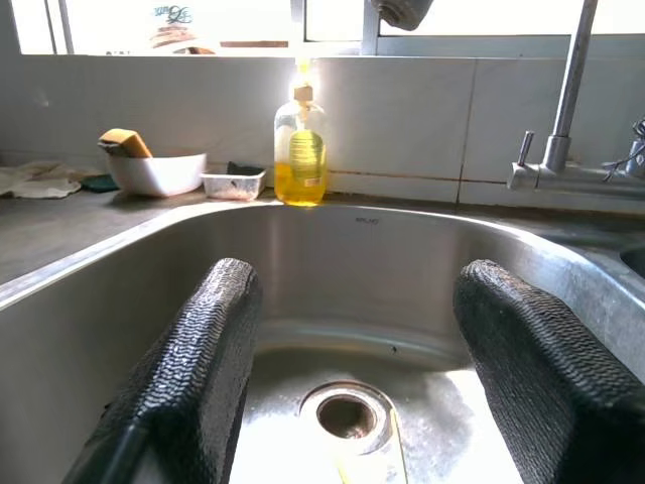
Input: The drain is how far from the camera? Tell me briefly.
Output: The drain lies at roughly 458 millimeters from the camera.
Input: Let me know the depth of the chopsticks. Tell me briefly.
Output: I can't find the chopsticks in this picture.
